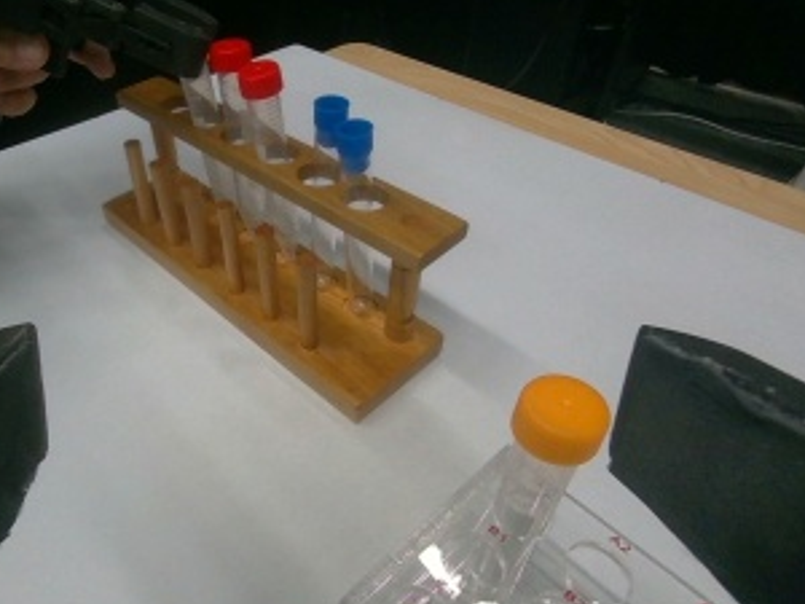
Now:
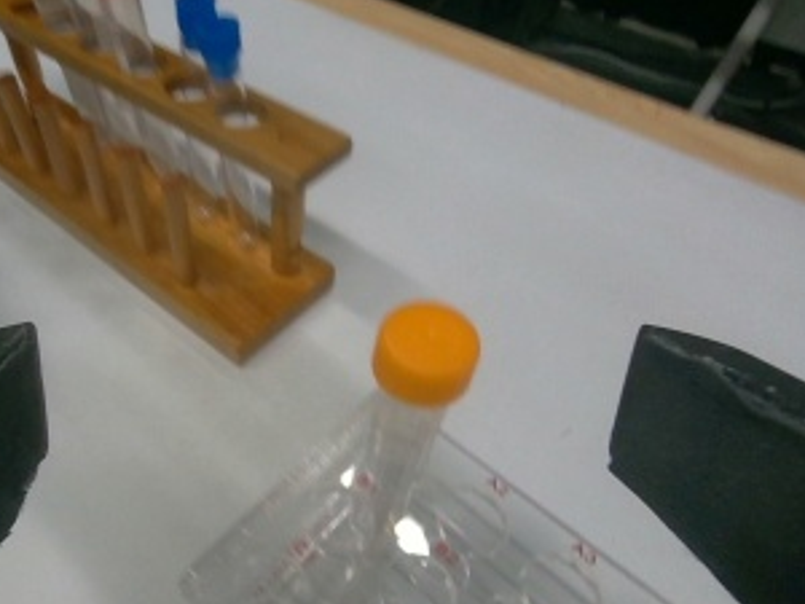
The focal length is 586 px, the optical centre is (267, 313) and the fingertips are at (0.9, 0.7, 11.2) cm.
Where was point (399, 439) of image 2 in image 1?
[530, 494]
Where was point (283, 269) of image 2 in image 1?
[395, 336]
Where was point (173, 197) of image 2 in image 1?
[304, 270]
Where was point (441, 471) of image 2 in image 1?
[564, 527]
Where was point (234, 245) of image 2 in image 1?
[348, 311]
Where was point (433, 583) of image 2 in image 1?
out of view
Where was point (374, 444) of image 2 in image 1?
[504, 497]
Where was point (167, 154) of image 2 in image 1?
[290, 229]
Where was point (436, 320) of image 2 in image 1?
[570, 390]
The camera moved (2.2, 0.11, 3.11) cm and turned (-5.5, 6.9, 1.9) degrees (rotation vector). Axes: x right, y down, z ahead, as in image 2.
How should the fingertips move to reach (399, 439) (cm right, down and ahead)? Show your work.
Same point in image 1: (530, 494)
Lens distortion: small
With the camera's turn undone = (530, 494) rotated by (5.5, -6.9, -1.9) degrees = (449, 420)
Disparity in x = 449 − 399 = 50 px
Pixels from centre = 449 − 267 = 182 px
Depth = (focal length × move right − pixels from centre × move ahead) / disparity = (586 × 2.2 − 182 × 3.11) / 50 = (1289.2 − 566.02) / 50 = 723.18 / 50 = 14.5 cm
Right of the camera = (x − centre x) × depth / focal length = (399 − 267) × 14.5 / 586 = 3.3 cm
Down from the camera = (y − centre y) × depth / focal length = (439 − 313) × 14.5 / 586 = 3.1 cm
Offset = (right, down, depth) − fingertips = (3.3, 3.1, 14.5) − (0.9, 0.7, 11.2) = (2.4, 2.4, 3.3) cm
Between the fingers? no
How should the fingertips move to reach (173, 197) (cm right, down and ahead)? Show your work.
Same point in image 1: (304, 270)
Lens distortion: small
With the camera's turn undone = (304, 270) rotated by (5.5, -6.9, -1.9) degrees = (231, 213)
Disparity in x = 231 − 173 = 58 px
Pixels from centre = 231 − 267 = -36 px
Depth = (focal length × move right − pixels from centre × move ahead) / disparity = (586 × 2.2 − (-36) × 3.11) / 58 = (1289.2 − (-111.96)) / 58 = 1401.16 / 58 = 24.2 cm
Right of the camera = (x − centre x) × depth / focal length = (173 − 267) × 24.2 / 586 = -3.9 cm
Down from the camera = (y − centre y) × depth / focal length = (197 − 313) × 24.2 / 586 = -4.8 cm
Offset = (right, down, depth) − fingertips = (-3.9, -4.8, 24.2) − (0.9, 0.7, 11.2) = (-4.8, -5.5, 13.0) cm
Between the fingers? no
